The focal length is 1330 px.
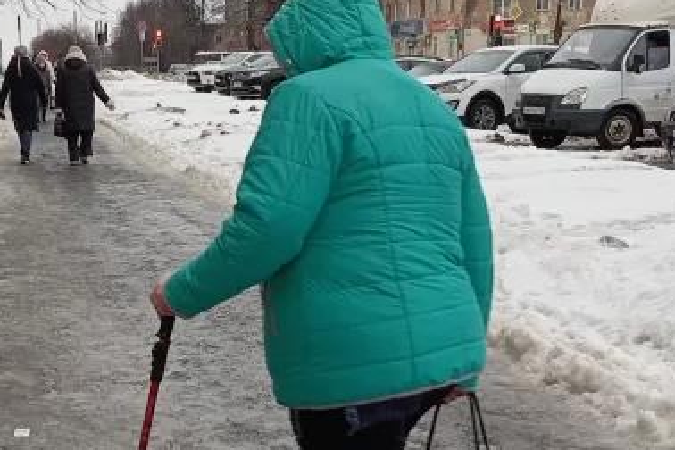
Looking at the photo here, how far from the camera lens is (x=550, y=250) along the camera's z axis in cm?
994

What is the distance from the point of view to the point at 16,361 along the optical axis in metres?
7.03

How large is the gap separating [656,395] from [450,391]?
11.1 feet

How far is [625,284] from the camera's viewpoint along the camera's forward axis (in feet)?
27.8

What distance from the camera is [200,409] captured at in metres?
6.13

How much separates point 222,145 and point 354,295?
19134 mm

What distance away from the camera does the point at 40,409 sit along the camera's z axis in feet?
19.8

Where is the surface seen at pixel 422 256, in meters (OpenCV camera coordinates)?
(0.19, 0.07, 2.95)

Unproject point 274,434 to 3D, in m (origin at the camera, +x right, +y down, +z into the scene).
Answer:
(-0.28, 0.91, 5.73)

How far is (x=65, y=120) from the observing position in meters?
19.7

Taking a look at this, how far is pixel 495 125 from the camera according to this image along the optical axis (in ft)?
86.3

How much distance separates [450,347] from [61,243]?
8856mm

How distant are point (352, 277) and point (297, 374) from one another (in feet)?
0.79

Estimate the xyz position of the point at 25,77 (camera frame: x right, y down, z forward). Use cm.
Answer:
(-475, -224, 2026)

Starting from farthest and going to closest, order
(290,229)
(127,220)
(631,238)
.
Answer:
(127,220) > (631,238) > (290,229)

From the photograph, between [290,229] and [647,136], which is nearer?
[290,229]

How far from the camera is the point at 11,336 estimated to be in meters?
7.64

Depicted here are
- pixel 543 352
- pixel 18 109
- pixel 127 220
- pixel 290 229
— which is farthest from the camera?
pixel 18 109

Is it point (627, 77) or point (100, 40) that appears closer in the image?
point (627, 77)

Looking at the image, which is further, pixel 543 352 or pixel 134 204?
pixel 134 204

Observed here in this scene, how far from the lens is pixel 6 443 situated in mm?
5472

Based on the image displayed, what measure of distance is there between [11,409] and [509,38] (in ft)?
235

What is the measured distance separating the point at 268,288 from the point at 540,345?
443 centimetres
